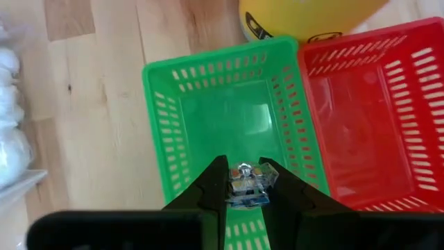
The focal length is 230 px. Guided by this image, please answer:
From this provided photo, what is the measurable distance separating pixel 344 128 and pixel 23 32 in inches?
12.75

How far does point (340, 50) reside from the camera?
172mm

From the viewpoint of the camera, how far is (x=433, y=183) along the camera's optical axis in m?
0.192

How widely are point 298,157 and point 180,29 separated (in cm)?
16.3

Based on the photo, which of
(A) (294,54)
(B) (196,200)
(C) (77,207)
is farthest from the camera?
(C) (77,207)

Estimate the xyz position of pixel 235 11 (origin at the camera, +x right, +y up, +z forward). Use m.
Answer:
(0.013, 0.113, 0.221)

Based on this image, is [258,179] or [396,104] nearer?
[258,179]

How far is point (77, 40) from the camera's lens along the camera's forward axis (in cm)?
21.7

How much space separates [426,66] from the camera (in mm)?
177

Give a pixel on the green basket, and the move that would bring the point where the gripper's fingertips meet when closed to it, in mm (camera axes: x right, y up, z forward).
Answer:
(207, 118), offset (-24, 25, 103)

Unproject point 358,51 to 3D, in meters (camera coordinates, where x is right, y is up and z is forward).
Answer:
(0.110, 0.060, 0.180)

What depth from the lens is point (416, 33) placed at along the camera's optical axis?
170mm

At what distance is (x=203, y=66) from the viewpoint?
0.171 meters

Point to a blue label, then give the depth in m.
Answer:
(244, 182), 0.083 m

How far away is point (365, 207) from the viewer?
0.205 m

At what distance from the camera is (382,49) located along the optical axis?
0.611ft

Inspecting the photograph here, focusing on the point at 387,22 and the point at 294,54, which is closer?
the point at 294,54

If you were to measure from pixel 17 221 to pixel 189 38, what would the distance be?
0.234 m

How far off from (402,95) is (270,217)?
19.8 centimetres
